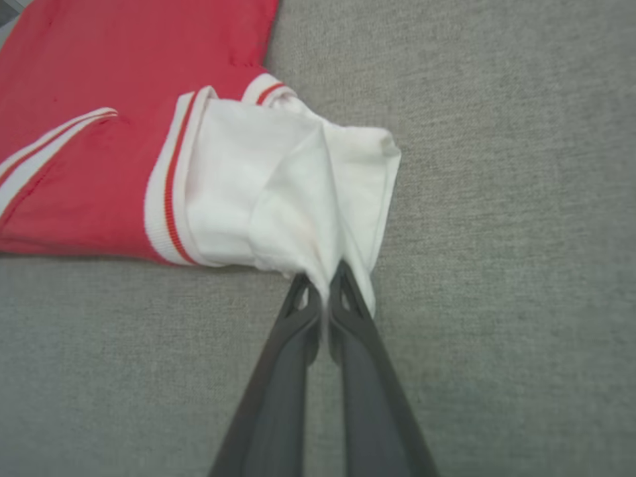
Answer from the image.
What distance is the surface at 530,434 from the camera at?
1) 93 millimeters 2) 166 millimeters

1

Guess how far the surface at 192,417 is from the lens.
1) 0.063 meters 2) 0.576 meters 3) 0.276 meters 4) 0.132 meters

4

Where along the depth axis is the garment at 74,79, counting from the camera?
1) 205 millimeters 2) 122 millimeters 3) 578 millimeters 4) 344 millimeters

1

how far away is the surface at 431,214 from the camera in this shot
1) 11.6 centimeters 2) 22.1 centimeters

1

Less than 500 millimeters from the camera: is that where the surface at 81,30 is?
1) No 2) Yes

2

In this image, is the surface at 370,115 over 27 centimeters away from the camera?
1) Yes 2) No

2

